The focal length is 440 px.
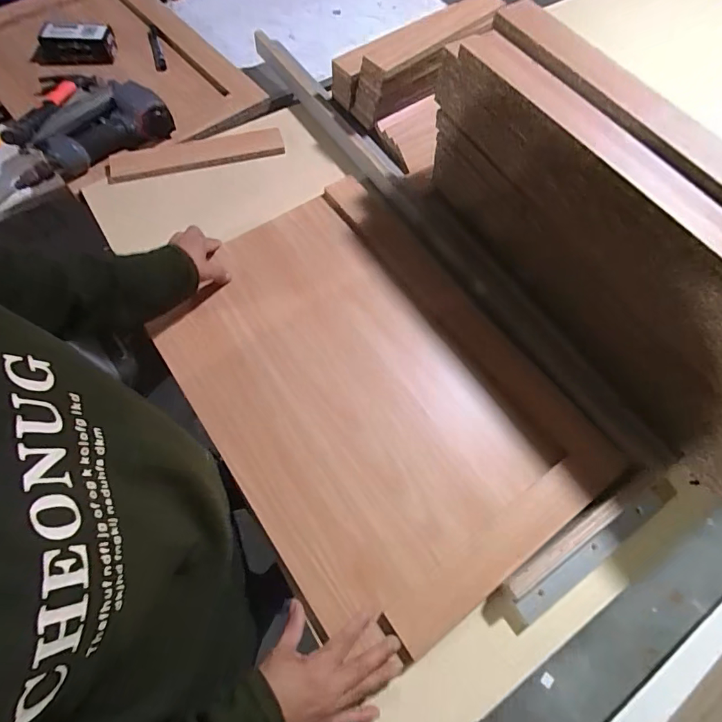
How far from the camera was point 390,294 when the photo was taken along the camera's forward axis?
63.9cm

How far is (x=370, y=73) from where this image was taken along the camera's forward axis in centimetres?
67.2

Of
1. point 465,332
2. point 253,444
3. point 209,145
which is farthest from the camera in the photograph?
point 209,145

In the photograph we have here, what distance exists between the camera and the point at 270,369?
0.585 metres

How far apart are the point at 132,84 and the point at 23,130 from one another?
191 millimetres

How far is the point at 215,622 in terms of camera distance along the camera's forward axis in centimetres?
42.4

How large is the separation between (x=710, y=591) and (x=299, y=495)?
1.347 meters

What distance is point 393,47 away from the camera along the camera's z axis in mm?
692

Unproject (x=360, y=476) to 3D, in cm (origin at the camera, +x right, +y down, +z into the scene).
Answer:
(-0.1, 14.1, 53.4)

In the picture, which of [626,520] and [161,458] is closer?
[161,458]

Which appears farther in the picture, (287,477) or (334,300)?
(334,300)

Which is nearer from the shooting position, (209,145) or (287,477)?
(287,477)

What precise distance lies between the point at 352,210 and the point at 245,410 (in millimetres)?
350

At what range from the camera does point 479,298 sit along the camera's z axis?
2.099 feet

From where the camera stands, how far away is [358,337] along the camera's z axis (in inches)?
23.88

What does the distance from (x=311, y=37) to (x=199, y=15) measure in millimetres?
238

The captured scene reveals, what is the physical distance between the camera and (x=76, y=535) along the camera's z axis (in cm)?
22.2

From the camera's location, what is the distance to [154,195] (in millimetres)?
703

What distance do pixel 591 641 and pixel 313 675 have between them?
116.8 cm

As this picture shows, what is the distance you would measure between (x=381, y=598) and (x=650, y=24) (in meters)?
1.450

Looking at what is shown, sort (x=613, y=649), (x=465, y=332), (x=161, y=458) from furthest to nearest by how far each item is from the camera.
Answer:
(x=613, y=649) → (x=465, y=332) → (x=161, y=458)

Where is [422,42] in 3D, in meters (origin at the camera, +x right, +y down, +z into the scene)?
(0.096, -0.497, 0.681)

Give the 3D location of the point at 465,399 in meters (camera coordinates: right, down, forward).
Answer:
(0.139, 0.052, 0.578)
